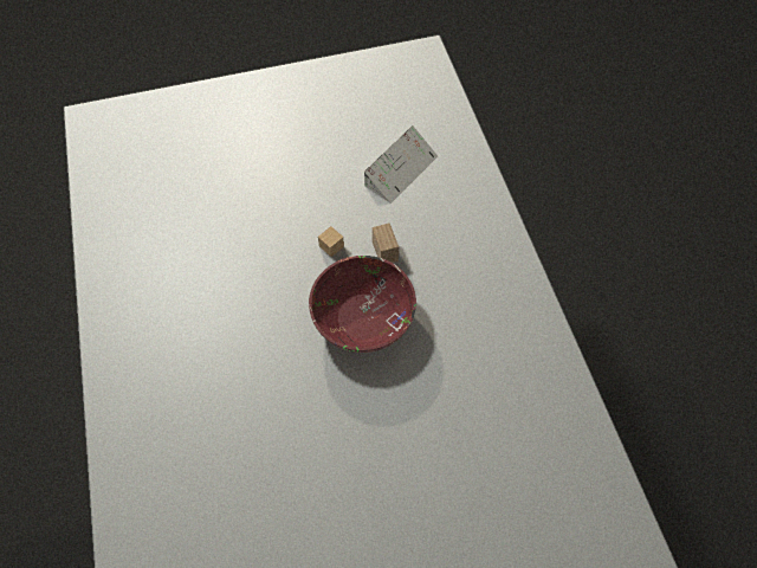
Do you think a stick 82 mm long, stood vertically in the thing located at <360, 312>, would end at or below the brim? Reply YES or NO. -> NO.
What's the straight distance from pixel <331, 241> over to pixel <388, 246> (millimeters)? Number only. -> 81
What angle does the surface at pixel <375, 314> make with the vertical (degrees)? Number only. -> 90
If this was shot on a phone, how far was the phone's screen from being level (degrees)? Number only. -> 30
